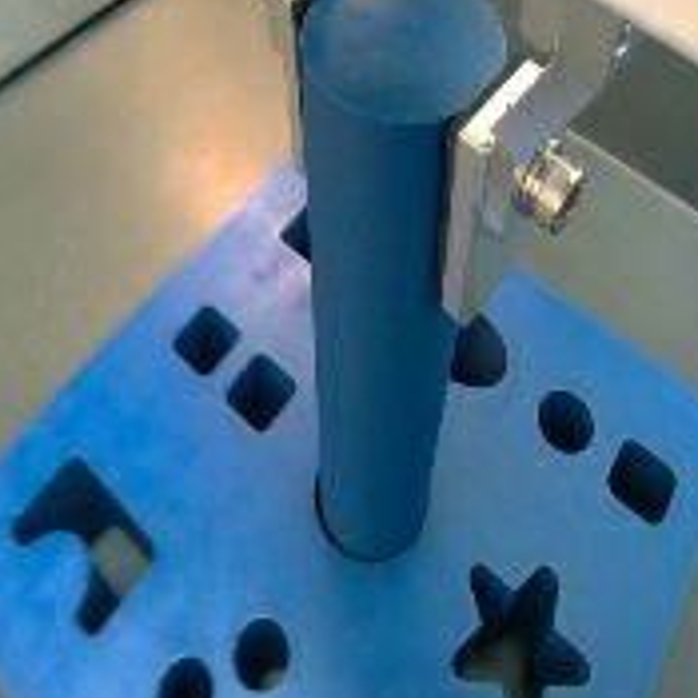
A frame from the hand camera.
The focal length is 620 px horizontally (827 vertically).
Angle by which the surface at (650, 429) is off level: 0°
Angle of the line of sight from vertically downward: 35°
